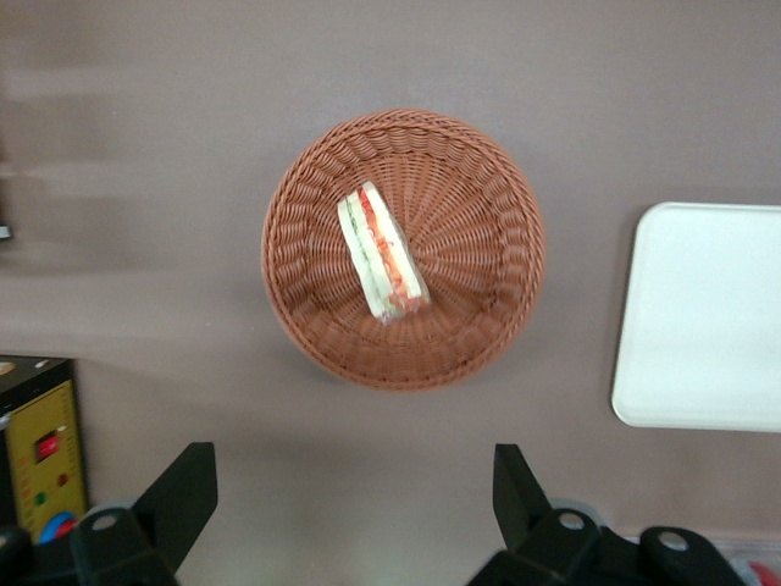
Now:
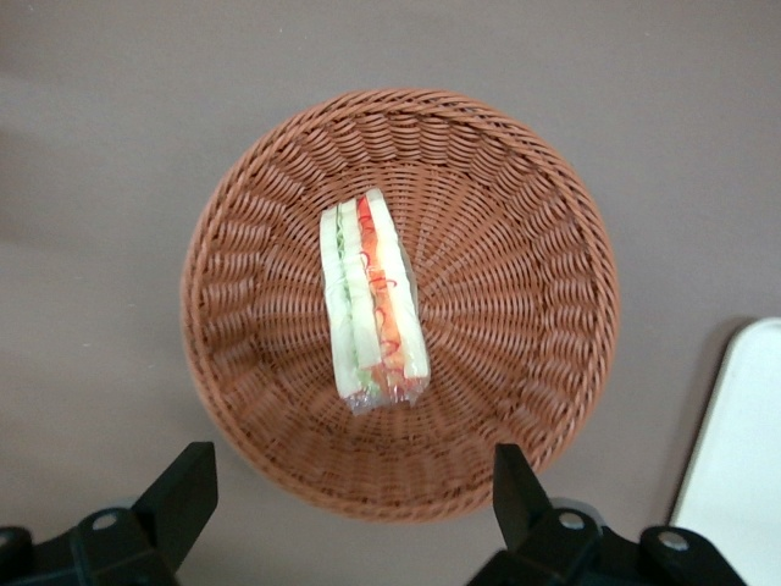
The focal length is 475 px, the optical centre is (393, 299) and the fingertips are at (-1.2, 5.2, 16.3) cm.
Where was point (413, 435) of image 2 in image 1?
[430, 335]
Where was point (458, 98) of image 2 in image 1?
[408, 111]
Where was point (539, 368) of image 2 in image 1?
[504, 273]
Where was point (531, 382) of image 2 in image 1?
[500, 284]
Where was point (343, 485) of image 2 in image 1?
[391, 374]
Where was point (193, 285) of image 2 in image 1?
[269, 270]
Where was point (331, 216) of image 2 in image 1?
[344, 206]
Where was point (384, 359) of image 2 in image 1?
[394, 290]
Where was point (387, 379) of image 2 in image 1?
[398, 301]
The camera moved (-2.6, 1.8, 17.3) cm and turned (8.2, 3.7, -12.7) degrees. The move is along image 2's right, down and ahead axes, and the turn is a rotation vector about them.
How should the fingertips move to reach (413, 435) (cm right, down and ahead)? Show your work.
Match in image 1: (430, 335)
Lens distortion: small
With the camera's turn undone = (430, 335) rotated by (-8.2, -3.7, 12.7) degrees = (383, 408)
Shift in x = 383 - 413 = -30 px
Pixels from centre = 383 - 393 = -10 px
Depth = (focal length × move right - pixels from centre × move ahead) / shift = (475 × (-2.6) - (-10) × 17.3) / (-30) = (-1235 - (-173)) / (-30) = -1062 / (-30) = 35.4 cm
Right of the camera = (x - centre x) × depth / focal length = (413 - 393) × 35.4 / 475 = 1.5 cm
Down from the camera = (y - centre y) × depth / focal length = (435 - 299) × 35.4 / 475 = 10.1 cm
From the fingertips = (right, down, depth) - fingertips = (1.5, 10.1, 35.4) - (-1.2, 5.2, 16.3) = (2.7, 4.9, 19.1) cm
If I closed now, would that point be between the fingertips? no
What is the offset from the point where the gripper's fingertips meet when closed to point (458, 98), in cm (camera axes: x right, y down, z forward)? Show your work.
Match in image 1: (408, 111)
Lens distortion: small
With the camera's turn undone = (408, 111) rotated by (-8.2, -3.7, 12.7) degrees = (409, 190)
Shift in y = 190 - 98 = 92 px
Pixels from centre = 190 - 299 = -109 px
Depth = (focal length × move down - pixels from centre × move ahead) / shift = (475 × 1.8 - (-109) × 17.3) / 92 = (855 - (-1885.7)) / 92 = 2740.7 / 92 = 29.8 cm
Right of the camera = (x - centre x) × depth / focal length = (458 - 393) × 29.8 / 475 = 4.1 cm
Down from the camera = (y - centre y) × depth / focal length = (98 - 299) × 29.8 / 475 = -12.6 cm
From the fingertips = (right, down, depth) - fingertips = (4.1, -12.6, 29.8) - (-1.2, 5.2, 16.3) = (5.3, -17.8, 13.5) cm
If I closed now, would that point be between the fingertips? no
